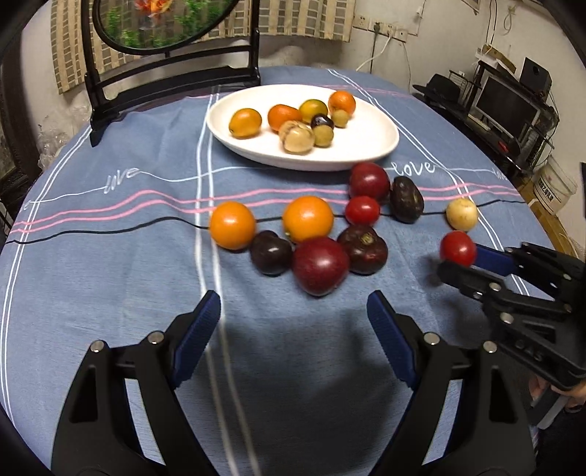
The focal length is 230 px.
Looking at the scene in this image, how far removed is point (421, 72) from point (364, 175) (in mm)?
1395

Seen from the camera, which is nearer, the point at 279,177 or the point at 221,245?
the point at 221,245

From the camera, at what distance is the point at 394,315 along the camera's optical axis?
88mm

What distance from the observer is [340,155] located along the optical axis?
0.251 m

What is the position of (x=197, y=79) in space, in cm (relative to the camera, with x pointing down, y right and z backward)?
(-30.3, -18.8, -34.2)

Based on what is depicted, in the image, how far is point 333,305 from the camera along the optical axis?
149mm

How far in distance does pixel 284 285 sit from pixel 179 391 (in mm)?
106

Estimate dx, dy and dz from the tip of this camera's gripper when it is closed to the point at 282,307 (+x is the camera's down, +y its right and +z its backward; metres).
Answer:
(0.016, -0.006, -0.016)

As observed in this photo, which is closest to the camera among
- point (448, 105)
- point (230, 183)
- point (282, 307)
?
point (282, 307)

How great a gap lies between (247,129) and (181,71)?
936 mm

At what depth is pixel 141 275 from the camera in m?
0.147

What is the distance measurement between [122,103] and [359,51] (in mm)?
1102

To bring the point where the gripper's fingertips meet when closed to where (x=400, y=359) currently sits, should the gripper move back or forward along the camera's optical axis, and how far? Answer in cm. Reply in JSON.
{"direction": "back", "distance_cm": 6.1}

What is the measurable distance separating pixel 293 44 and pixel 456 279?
3.744 feet

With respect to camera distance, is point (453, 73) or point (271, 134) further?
point (453, 73)

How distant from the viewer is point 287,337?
0.437 ft

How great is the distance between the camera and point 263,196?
20.7 cm

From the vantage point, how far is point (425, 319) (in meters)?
0.142

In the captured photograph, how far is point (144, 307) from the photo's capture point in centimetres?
13.2

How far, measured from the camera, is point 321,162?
7.62 inches

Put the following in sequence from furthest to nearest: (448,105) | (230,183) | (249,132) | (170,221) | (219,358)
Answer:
(448,105), (249,132), (230,183), (170,221), (219,358)

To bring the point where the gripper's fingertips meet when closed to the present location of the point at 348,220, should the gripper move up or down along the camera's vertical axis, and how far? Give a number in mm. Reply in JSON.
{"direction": "up", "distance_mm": 44}

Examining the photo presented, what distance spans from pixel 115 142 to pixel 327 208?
1.196 feet

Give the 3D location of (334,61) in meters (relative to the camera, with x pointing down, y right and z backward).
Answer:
(-0.865, 0.215, -0.884)

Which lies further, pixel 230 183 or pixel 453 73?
pixel 453 73

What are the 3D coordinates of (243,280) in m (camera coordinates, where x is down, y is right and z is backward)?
(0.034, -0.035, -0.155)

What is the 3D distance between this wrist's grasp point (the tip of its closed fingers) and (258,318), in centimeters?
3.2
